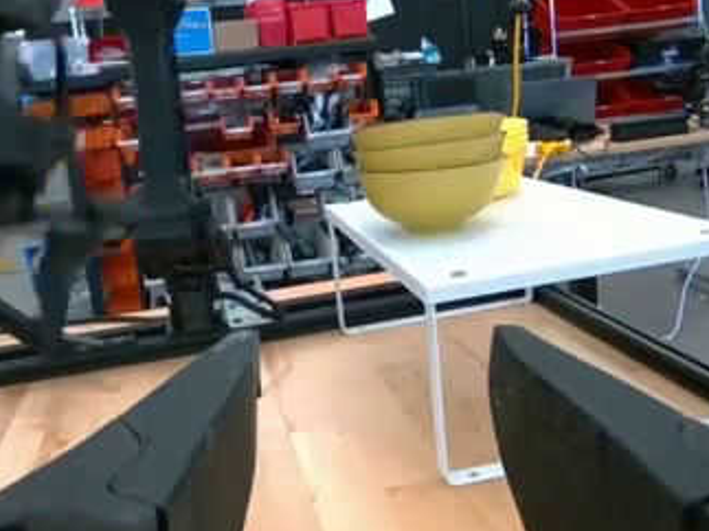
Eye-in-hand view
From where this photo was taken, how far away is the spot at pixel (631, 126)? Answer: 2996 millimetres.
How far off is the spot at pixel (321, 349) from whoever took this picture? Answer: 726 millimetres.
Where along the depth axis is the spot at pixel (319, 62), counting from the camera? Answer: 2527 millimetres.
